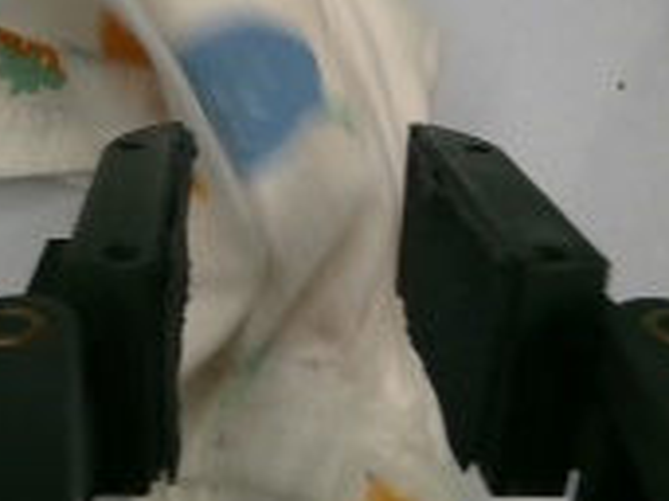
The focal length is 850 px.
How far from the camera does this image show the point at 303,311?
0.157 metres

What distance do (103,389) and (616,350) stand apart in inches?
1.79

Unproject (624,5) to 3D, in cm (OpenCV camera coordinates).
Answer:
(7.1, -6.1, 21.4)

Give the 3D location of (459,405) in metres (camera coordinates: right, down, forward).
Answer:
(0.013, 0.016, 0.092)

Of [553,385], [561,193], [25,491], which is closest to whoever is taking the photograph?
[25,491]

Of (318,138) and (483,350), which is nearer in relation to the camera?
(483,350)

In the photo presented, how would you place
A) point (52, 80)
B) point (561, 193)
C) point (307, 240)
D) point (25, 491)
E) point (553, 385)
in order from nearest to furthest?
point (25, 491) → point (553, 385) → point (307, 240) → point (52, 80) → point (561, 193)

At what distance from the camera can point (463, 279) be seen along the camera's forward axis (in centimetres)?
9.0

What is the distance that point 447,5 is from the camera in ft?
0.679

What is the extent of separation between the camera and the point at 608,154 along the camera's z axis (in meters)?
0.205

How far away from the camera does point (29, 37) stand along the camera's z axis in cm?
16.1

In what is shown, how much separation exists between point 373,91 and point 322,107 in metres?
0.017

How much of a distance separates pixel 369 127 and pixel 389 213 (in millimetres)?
17

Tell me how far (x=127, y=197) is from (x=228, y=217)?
0.059 metres

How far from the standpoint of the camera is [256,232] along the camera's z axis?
5.68 inches

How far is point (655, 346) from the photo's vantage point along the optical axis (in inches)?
2.97

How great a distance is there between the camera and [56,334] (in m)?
0.071

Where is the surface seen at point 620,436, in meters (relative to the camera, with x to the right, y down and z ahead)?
(0.024, 0.015, 0.076)

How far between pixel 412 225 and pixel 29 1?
3.51 inches

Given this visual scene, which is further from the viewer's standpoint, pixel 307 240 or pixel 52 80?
pixel 52 80

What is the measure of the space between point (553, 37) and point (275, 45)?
87mm

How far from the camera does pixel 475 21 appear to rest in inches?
8.15

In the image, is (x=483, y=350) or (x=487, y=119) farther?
(x=487, y=119)
